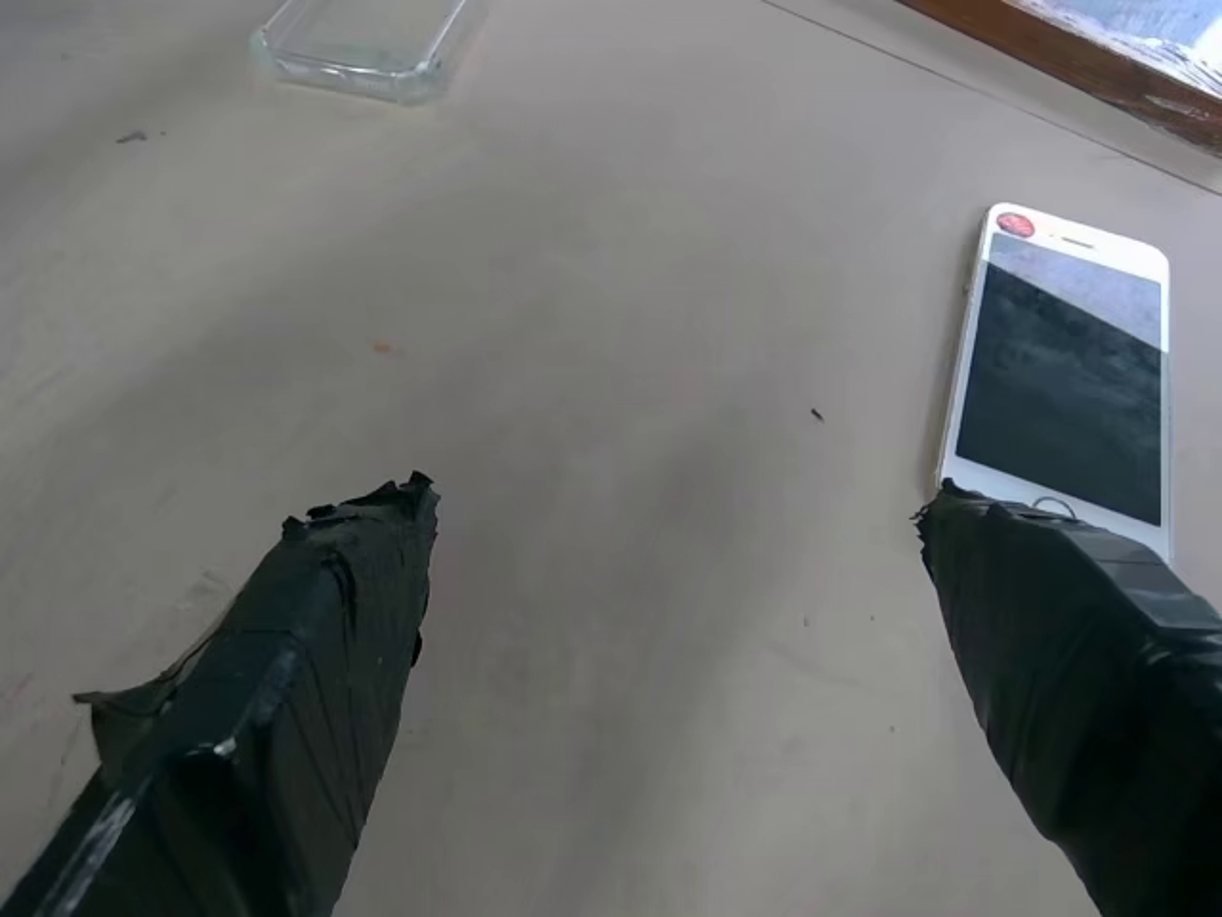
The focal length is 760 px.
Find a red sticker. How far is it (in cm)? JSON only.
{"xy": [1016, 224], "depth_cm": 23.3}
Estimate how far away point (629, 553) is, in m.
0.168
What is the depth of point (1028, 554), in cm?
7.7
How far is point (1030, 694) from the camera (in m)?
0.076
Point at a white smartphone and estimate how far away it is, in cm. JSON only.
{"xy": [1058, 419], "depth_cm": 19.4}
